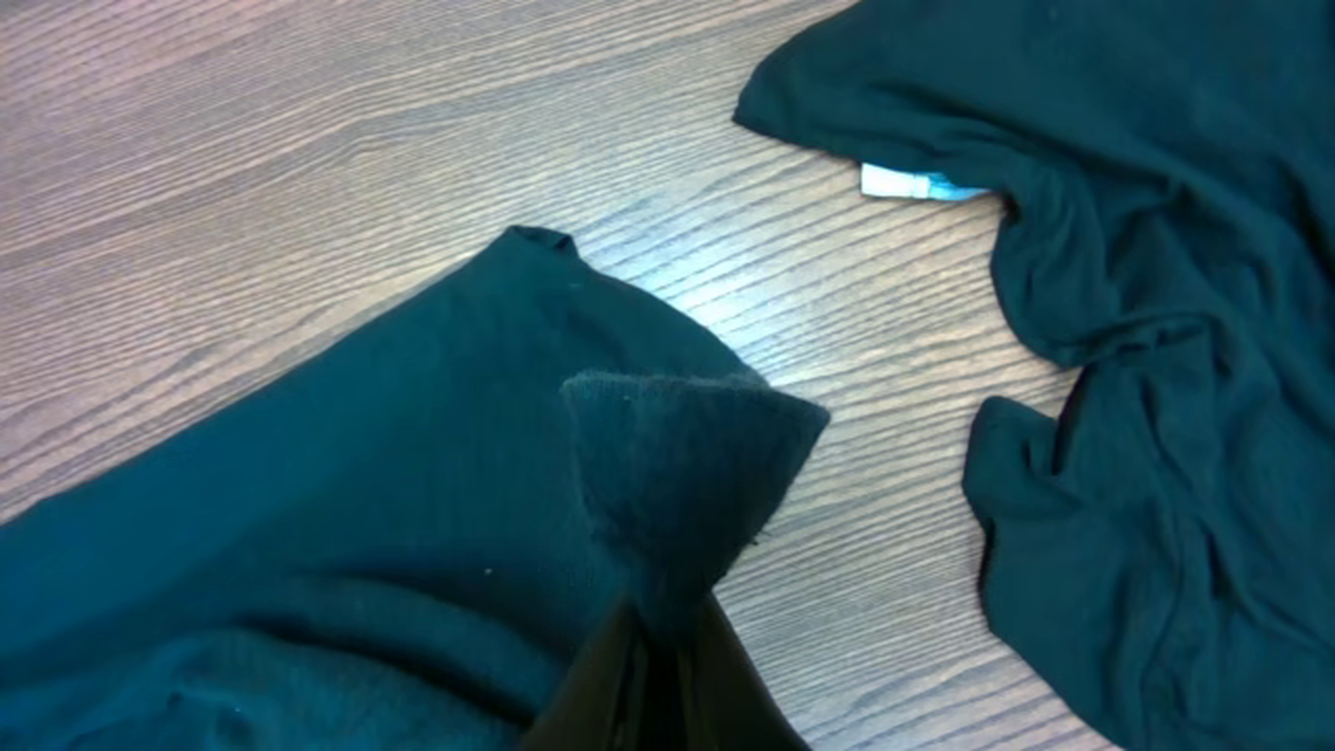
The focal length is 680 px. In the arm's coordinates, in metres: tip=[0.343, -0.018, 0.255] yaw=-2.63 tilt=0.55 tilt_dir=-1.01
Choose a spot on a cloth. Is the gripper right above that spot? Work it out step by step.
Cloth: pixel (330, 580)
Spot straight below the gripper: (680, 501)
Error right in the image ≈ -0.182 m
Error up in the image ≈ -0.044 m
Image right, in the arm's axes = (cos(yaw), sin(yaw)) = (cos(-2.63), sin(-2.63)) = (-0.872, -0.490)
Image up, in the arm's axes = (-sin(yaw), cos(yaw)) = (0.490, -0.872)
Move = error right × image right + error up × image up = -0.182 × (-0.872, -0.490) + (-0.044) × (0.490, -0.872) = (0.137, 0.128) m
Target = tip + move = (0.343, -0.018) + (0.137, 0.128) = (0.480, 0.110) m
Length of the move = √(0.137² + 0.128²) = 0.187 m
Lined up (within 0.02 m)? 0.187 ≥ 0.02, so no
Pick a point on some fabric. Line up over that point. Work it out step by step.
Fabric: pixel (1133, 113)
Spot straight below the gripper: (680, 501)
Error right in the image ≈ 0.226 m
Error up in the image ≈ 0.192 m
Image right, in the arm's axes = (cos(yaw), sin(yaw)) = (cos(-2.63), sin(-2.63)) = (-0.872, -0.490)
Image up, in the arm's axes = (-sin(yaw), cos(yaw)) = (0.490, -0.872)
Move = error right × image right + error up × image up = 0.226 × (-0.872, -0.490) + 0.192 × (0.490, -0.872) = (-0.103, -0.278) m
Target = tip + move = (0.343, -0.018) + (-0.103, -0.278) = (0.240, -0.296) m
Length of the move = √((-0.103)² + (-0.278)²) = 0.296 m
Lined up already (within 0.02 m)? 0.296 ≥ 0.02, so no
